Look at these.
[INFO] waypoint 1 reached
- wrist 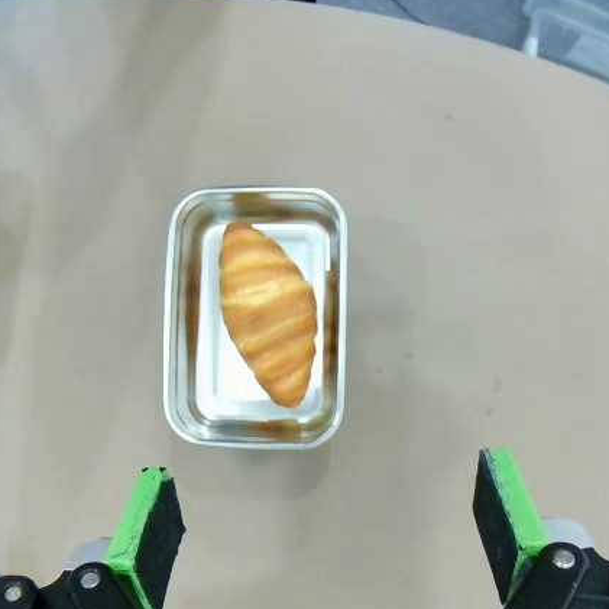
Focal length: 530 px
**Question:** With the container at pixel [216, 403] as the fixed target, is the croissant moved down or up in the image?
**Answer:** Down.

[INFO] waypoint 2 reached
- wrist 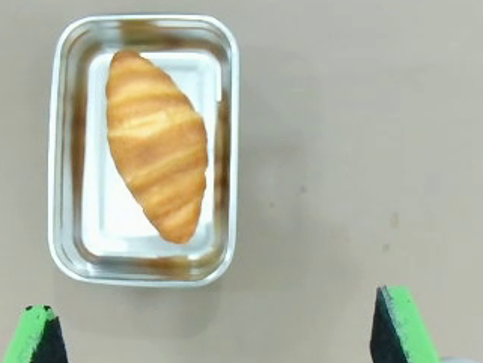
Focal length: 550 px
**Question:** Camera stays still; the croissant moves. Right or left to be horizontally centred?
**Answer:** Right.

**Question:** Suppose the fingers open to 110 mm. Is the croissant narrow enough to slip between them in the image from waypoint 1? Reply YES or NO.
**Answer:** YES.

